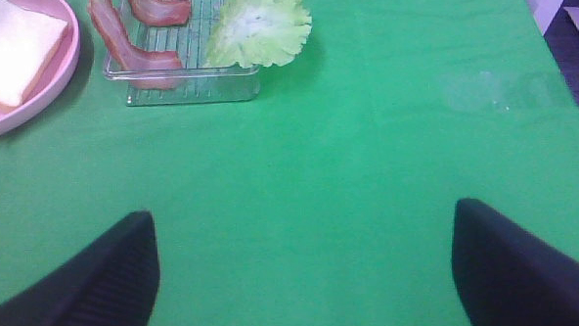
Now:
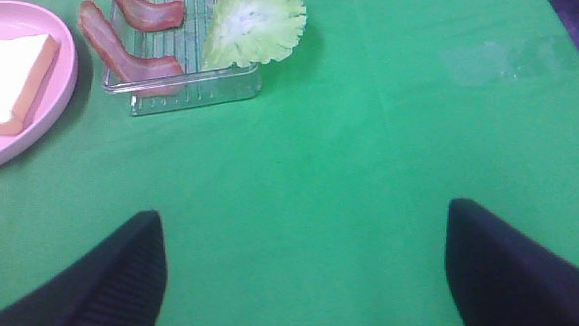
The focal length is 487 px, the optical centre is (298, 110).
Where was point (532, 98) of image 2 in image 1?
[521, 129]
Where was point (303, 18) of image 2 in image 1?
[308, 27]
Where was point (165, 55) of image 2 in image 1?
[167, 50]
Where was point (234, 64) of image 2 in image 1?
[236, 63]
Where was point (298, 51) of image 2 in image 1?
[299, 59]
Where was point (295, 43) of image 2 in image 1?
[298, 51]
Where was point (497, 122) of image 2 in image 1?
[485, 149]
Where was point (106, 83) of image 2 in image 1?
[106, 69]
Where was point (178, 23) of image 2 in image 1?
[183, 21]
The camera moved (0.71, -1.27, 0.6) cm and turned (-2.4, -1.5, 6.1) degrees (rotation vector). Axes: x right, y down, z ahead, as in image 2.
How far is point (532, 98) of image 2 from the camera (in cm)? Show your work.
Match in image 1: (521, 129)
Lens distortion: small
With the camera's turn undone = (521, 129) rotated by (2.4, 1.5, -6.1) degrees = (536, 84)
Parallax in y = 84 - 98 = -14 px
Pixels from centre = 84 - 110 = -26 px
Depth = (focal length * move down - pixels from centre * move ahead) / parallax = (487 * (-1.27) - (-26) * 0.6) / (-14) = (-618.49 - (-15.6)) / (-14) = -602.89 / (-14) = 43.1 cm
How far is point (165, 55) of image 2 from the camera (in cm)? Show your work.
Match in image 1: (167, 50)
Lens distortion: small
With the camera's turn undone = (167, 50) rotated by (2.4, 1.5, -6.1) degrees = (173, 43)
Parallax in y = 43 - 55 = -12 px
Pixels from centre = 43 - 110 = -67 px
Depth = (focal length * move down - pixels from centre * move ahead) / parallax = (487 * (-1.27) - (-67) * 0.6) / (-12) = (-618.49 - (-40.2)) / (-12) = -578.29 / (-12) = 48.2 cm
